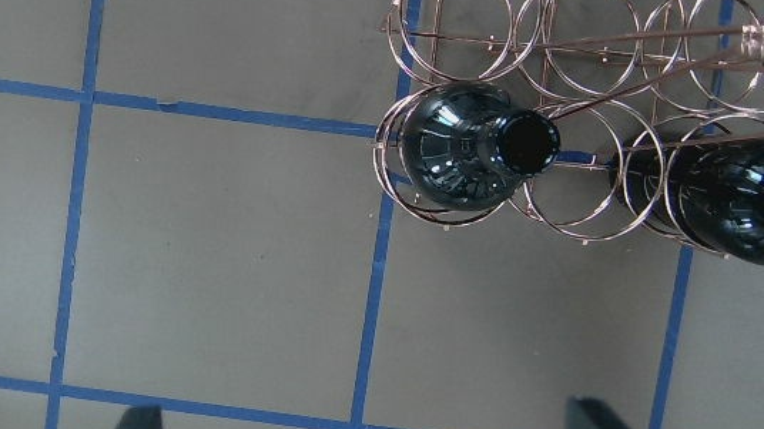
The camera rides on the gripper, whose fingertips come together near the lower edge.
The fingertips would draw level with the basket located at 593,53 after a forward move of 35 cm.
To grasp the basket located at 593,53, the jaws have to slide right.
